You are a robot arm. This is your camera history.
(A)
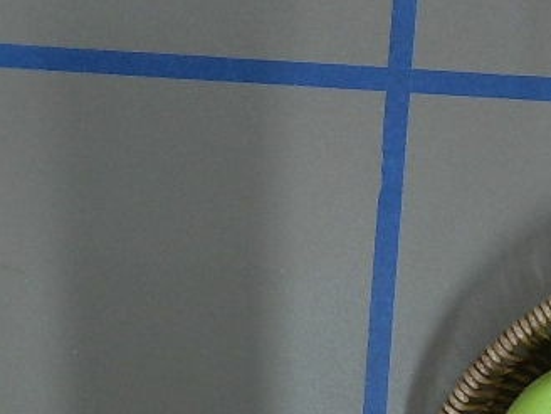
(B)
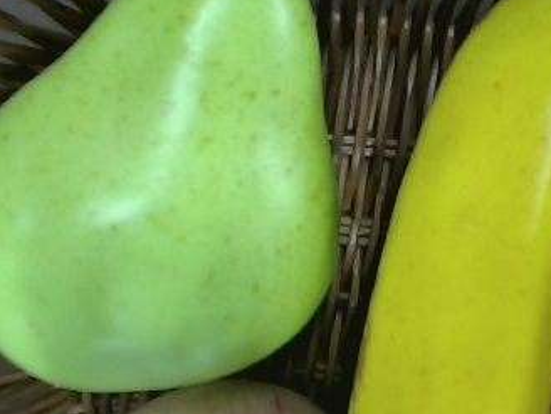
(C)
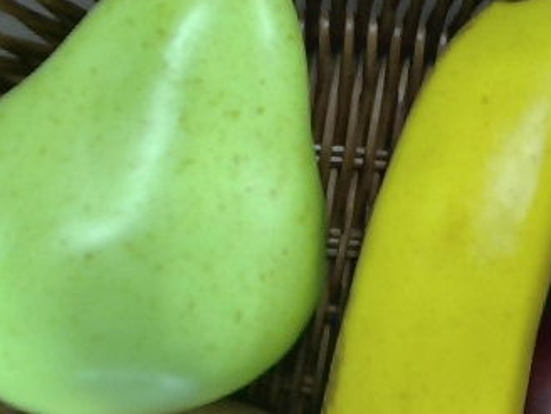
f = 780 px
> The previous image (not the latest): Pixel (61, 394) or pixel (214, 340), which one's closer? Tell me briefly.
Going with pixel (214, 340).
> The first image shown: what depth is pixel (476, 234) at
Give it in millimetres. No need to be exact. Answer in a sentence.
Pixel (476, 234) sits about 322 millimeters away.
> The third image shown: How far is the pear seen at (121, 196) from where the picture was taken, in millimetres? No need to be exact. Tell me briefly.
Somewhere near 130 millimeters.
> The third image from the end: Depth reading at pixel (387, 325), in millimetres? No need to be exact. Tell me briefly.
333 millimeters, roughly.
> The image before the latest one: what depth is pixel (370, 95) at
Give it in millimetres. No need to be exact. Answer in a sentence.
It's roughly 184 millimeters from the lens.
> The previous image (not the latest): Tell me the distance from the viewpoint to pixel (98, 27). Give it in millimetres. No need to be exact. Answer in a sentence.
I'd estimate 145 millimeters.
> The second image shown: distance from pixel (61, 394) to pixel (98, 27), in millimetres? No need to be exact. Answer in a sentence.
I get 115 millimeters.
